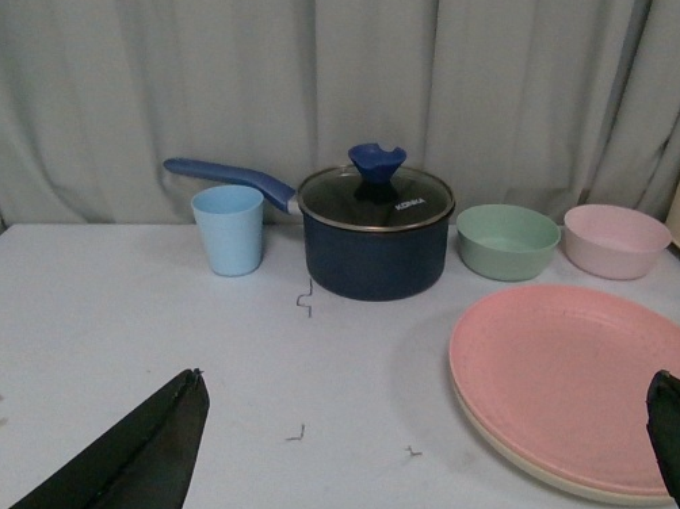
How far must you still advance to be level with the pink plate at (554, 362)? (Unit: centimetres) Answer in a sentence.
The axial distance from the jaws to the pink plate at (554, 362) is 29.4 cm.

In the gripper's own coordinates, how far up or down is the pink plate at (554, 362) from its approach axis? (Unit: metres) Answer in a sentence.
The TCP, moving up or down in the end effector's frame to center on the pink plate at (554, 362), needs to go 0.249 m down.

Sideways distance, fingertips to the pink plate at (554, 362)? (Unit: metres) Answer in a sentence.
Seen from the wrist camera, the pink plate at (554, 362) is offset from the fingertips by 0.159 m right.

